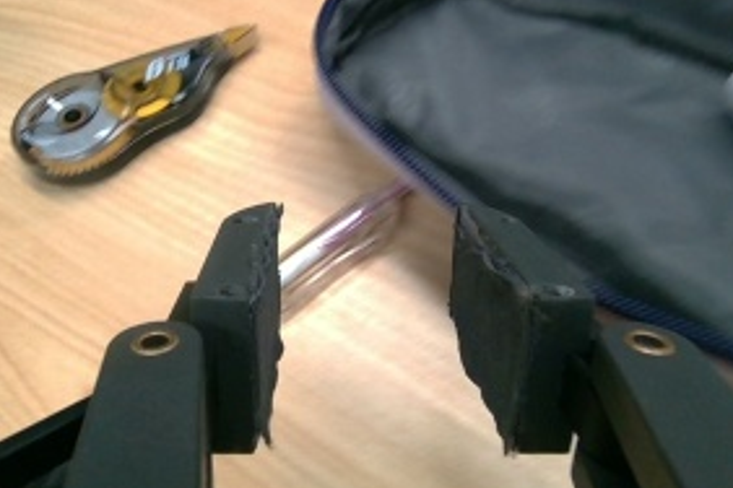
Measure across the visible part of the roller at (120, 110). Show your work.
True span ~ 7.9 cm
Opposite edges: (17, 145), (222, 77)
Apparent span = sqrt((222 - 17)**2 + (145 - 77)**2) = 216 px
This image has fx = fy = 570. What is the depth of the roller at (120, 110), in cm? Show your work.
Distance from the camera = focal length * true span / apparent span = 570 * 7.9 / 216 = 20.8 cm
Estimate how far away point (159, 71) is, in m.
0.213
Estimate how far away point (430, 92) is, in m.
0.182
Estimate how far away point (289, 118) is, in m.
0.208
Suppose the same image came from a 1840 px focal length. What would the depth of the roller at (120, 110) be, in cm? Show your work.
Distance from the camera = focal length * true span / apparent span = 1840 * 7.9 / 216 = 67.3 cm
